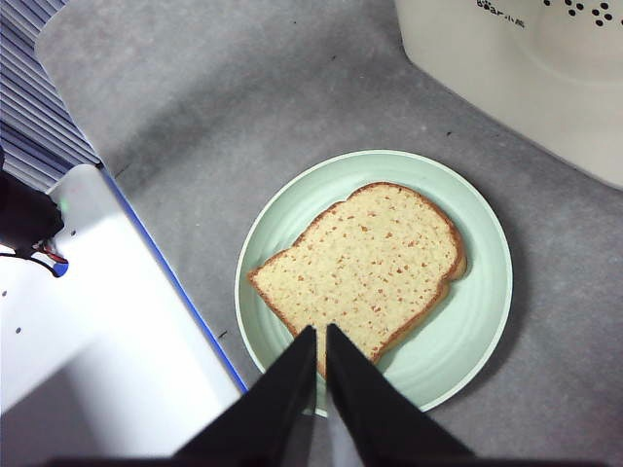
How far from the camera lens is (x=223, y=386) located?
343 millimetres

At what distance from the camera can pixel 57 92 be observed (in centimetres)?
56.1

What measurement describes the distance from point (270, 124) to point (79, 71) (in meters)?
0.304

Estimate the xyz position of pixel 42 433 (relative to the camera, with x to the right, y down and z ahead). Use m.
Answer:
(-0.238, 0.173, 0.377)

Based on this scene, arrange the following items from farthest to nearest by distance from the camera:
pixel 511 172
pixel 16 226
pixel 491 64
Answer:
pixel 16 226, pixel 511 172, pixel 491 64

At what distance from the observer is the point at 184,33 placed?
52.0 cm

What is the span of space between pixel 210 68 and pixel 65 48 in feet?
0.824

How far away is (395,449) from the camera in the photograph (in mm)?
67

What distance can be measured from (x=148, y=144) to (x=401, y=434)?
1.517 ft

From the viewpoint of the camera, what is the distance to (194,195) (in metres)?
0.425

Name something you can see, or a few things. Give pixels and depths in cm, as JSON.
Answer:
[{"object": "white stand", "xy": [89, 311], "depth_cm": 40.9}, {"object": "toaster", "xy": [526, 68], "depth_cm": 26.3}, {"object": "bread", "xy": [365, 264], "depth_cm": 32.3}]

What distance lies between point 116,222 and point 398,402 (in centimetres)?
42.2

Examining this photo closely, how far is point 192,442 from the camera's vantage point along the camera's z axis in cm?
7.0

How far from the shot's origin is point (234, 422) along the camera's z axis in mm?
75

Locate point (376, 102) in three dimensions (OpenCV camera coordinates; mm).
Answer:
(51, -117, 397)

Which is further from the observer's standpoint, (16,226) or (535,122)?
(16,226)

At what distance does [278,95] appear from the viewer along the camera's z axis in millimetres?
437

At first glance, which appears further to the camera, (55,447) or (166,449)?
(55,447)
